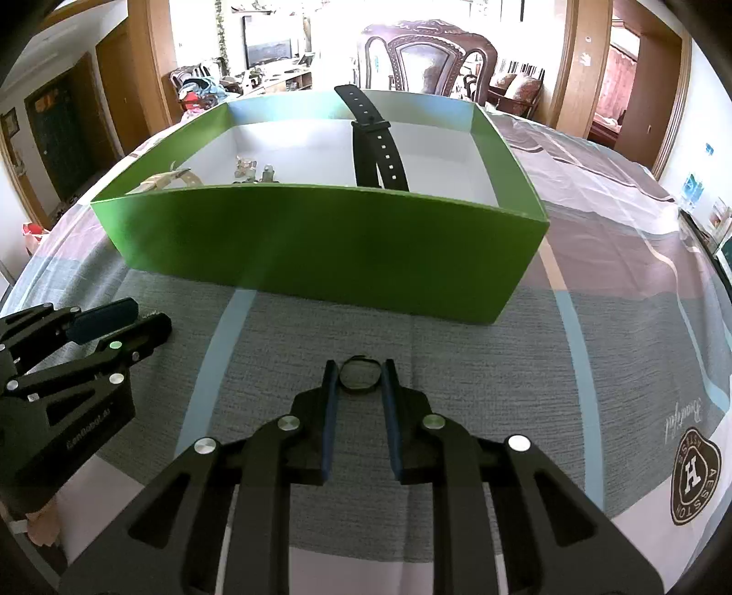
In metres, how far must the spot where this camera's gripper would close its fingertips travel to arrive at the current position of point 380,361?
0.013

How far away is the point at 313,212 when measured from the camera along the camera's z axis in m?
0.108

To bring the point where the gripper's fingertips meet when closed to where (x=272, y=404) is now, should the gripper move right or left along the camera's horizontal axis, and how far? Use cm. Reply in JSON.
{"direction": "left", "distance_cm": 4.4}

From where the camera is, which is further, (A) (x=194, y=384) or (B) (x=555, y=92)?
(B) (x=555, y=92)

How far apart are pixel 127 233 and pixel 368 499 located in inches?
8.40

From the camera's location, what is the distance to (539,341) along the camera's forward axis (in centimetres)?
14.3

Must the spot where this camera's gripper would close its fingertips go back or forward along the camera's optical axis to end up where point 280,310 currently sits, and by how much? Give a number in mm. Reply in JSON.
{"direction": "forward", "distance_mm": 28}

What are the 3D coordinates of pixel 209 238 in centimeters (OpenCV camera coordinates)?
(-8.1, -3.2, 13.2)

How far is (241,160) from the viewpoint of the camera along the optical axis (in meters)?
0.250

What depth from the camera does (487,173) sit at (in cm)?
18.0

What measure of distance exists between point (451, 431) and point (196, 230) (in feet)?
0.481

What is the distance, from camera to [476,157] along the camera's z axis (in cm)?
21.6

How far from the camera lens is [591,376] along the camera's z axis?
4.95 inches

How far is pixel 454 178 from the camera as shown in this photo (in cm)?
24.5

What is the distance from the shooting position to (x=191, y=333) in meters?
0.147

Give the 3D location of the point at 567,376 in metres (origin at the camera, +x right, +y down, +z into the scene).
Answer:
(0.120, 0.046, 0.128)

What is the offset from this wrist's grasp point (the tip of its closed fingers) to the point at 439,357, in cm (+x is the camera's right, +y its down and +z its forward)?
(3.8, -0.6, 1.0)

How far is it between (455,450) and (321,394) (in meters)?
0.049

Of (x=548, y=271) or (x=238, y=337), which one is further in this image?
(x=548, y=271)

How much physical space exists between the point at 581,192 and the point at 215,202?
394 millimetres

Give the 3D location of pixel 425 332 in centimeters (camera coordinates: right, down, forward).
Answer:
(3.4, 1.9, 14.8)

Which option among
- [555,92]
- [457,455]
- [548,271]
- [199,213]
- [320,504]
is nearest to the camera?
[457,455]

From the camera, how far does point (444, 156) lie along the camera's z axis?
0.864 feet

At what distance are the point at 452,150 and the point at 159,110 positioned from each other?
339.6cm

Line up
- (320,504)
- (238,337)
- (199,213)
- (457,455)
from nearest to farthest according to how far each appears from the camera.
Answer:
(457,455)
(320,504)
(199,213)
(238,337)

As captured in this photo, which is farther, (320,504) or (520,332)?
(520,332)

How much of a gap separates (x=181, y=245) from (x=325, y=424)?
133 mm
